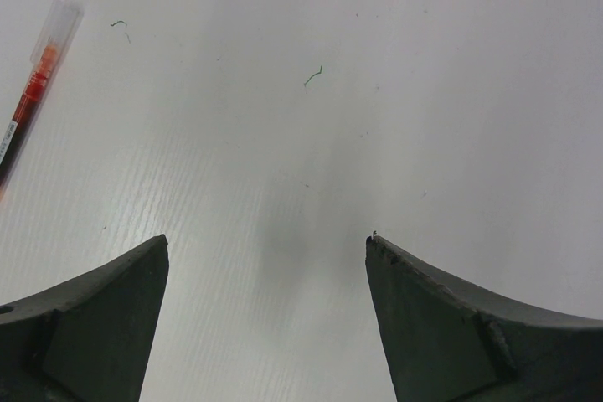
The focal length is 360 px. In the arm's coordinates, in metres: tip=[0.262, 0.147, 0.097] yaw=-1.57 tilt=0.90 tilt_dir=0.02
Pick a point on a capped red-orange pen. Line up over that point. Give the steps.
Capped red-orange pen: pixel (29, 100)
Spot straight below the gripper: (271, 229)
Error right in the image ~ -0.162 m
Error up in the image ~ 0.086 m
Image right, in the arm's axes = (cos(yaw), sin(yaw)) = (cos(-1.57), sin(-1.57)) = (0.001, -1.000)
Image up, in the arm's axes = (-sin(yaw), cos(yaw)) = (1.000, 0.001)
Move = error right * image right + error up * image up = -0.162 * (0.001, -1.000) + 0.086 * (1.000, 0.001) = (0.086, 0.162) m
New position = tip + move = (0.262, 0.147) + (0.086, 0.162) = (0.348, 0.309) m
Length of the move = sqrt(0.086**2 + 0.162**2) = 0.183 m
Lined up already (within 0.02 m)? 0.183 >= 0.02, so no
